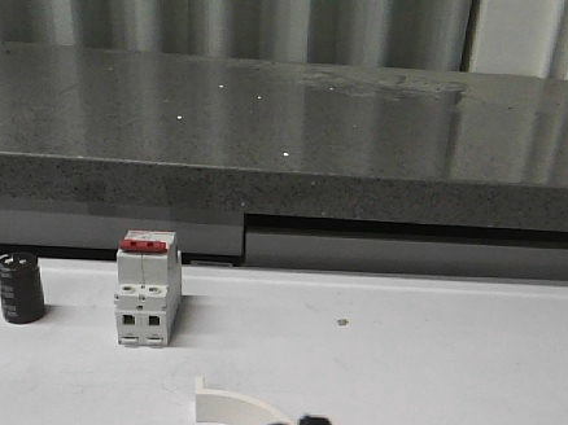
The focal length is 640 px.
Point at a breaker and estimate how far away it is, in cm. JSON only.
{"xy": [149, 268], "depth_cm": 45.0}
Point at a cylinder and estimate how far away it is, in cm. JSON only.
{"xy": [17, 275], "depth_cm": 46.2}
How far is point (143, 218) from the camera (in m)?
0.56
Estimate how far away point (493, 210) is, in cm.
55.9
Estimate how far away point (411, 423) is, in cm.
41.0
